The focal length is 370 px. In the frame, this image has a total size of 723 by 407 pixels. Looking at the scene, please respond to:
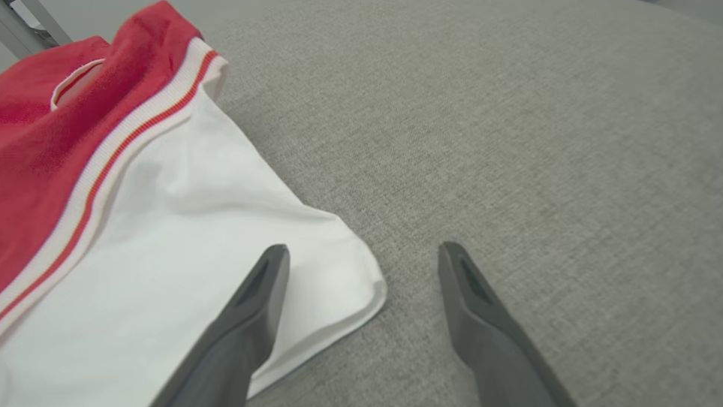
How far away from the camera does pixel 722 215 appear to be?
9.4 centimetres

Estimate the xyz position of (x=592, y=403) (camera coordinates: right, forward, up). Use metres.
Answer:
(0.049, 0.079, -0.042)

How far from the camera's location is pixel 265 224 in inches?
4.64

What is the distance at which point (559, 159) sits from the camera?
0.386 feet

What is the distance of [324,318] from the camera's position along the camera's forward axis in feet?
0.321

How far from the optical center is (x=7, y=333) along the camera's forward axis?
0.109m

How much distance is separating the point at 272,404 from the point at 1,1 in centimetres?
63.4

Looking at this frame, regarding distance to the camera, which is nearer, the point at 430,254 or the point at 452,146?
the point at 430,254

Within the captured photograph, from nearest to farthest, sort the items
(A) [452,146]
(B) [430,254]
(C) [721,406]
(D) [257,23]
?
(C) [721,406] → (B) [430,254] → (A) [452,146] → (D) [257,23]

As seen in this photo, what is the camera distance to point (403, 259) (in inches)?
4.29

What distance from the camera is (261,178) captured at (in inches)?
4.76

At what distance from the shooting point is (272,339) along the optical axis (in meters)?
0.083

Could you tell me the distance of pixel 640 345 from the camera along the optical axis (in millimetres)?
82

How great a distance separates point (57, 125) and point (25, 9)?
0.519 meters

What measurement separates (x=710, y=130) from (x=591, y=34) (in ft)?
0.214

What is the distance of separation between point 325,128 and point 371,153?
0.087 feet

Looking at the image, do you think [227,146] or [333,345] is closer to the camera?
[333,345]

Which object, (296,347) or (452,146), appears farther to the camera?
(452,146)

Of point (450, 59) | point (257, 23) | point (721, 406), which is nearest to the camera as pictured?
point (721, 406)

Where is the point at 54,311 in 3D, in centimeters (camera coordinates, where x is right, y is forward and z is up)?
(-9.5, 11.2, -3.3)

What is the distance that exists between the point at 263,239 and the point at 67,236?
70 mm

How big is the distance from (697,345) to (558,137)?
6.9 centimetres

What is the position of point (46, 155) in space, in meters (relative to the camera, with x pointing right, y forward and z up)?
(-0.112, 0.127, 0.017)
